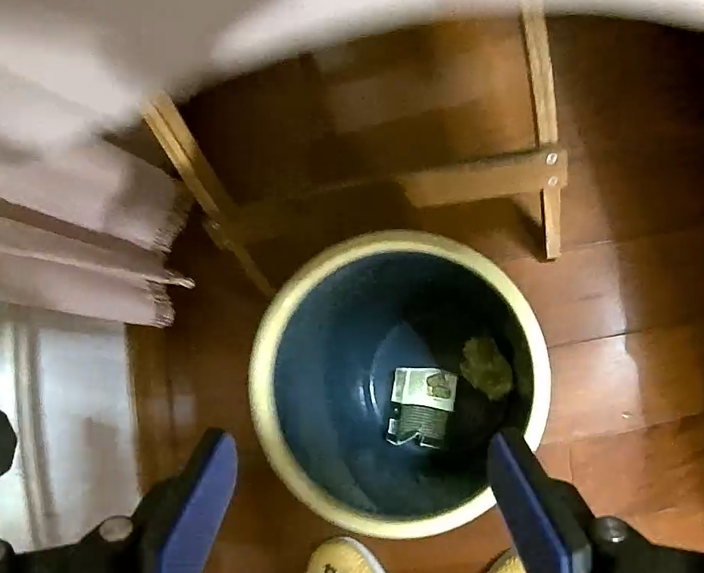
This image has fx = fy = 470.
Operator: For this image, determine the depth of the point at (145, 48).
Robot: The point at (145, 48) sits 0.096 meters from the camera.
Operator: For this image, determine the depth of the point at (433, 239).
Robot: The point at (433, 239) sits 0.366 meters from the camera.
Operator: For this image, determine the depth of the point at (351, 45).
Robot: The point at (351, 45) sits 0.709 meters from the camera.
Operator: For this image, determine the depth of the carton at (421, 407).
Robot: The carton at (421, 407) sits 0.547 meters from the camera.
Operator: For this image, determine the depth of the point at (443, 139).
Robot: The point at (443, 139) sits 0.633 meters from the camera.
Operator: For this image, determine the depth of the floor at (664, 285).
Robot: The floor at (664, 285) sits 0.495 meters from the camera.
